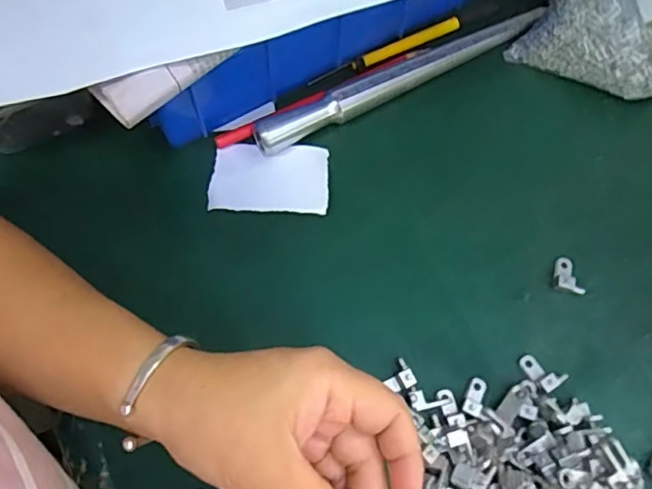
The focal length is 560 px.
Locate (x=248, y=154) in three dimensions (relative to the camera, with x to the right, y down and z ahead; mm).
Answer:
(-55, -63, 391)

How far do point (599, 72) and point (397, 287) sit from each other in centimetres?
20.7

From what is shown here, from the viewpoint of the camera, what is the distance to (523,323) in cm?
35.1

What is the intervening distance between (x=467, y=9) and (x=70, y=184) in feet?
1.067

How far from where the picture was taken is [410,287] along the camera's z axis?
0.363 m

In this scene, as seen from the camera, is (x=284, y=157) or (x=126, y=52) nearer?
(x=126, y=52)

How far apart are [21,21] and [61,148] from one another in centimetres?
9.8

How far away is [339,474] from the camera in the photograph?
0.256 meters

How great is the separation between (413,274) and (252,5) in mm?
190

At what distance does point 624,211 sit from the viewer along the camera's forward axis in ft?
1.262

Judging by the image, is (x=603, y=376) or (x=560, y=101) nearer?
(x=603, y=376)

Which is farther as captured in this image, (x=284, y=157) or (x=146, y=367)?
(x=284, y=157)

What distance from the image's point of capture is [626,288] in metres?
0.361

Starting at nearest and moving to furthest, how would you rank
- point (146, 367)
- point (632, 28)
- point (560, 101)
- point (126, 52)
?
point (146, 367) → point (126, 52) → point (632, 28) → point (560, 101)

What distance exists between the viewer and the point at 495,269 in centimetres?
36.6

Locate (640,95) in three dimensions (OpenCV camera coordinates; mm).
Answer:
(217, -103, 395)

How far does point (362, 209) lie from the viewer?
382 millimetres

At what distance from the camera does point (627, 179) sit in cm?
39.5

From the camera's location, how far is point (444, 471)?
11.88 inches

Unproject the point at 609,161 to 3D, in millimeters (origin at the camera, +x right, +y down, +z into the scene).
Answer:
(198, -58, 401)

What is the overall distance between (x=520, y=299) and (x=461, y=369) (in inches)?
2.39

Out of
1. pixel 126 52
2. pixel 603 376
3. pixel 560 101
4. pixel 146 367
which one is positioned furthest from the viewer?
pixel 560 101

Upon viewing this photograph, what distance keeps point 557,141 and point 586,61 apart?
0.056 meters
